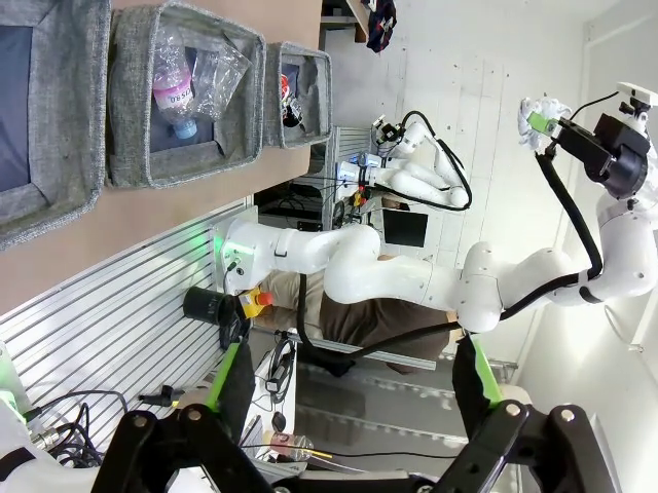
Q: Report the depth value at the point at (x=309, y=215). In m, please. Answer in a sentence.
A: Measured from the camera, the point at (x=309, y=215) is 2.27 meters away.
Q: Along the viewing direction, how far away is the point at (x=264, y=295) (m)? Answer in a sentence.
A: Along the camera's viewing axis, the point at (x=264, y=295) is 1.08 meters out.
Q: Depth estimate for the point at (x=370, y=390), please. In m, please. Answer in a sentence.
A: In camera coordinates, the point at (x=370, y=390) has a depth of 3.86 meters.
Q: Distance between the point at (x=537, y=174) and the point at (x=353, y=271) please
In m, please. Answer in a sentence.
A: Going straight from the point at (x=537, y=174) to the point at (x=353, y=271) covers 3.09 meters.
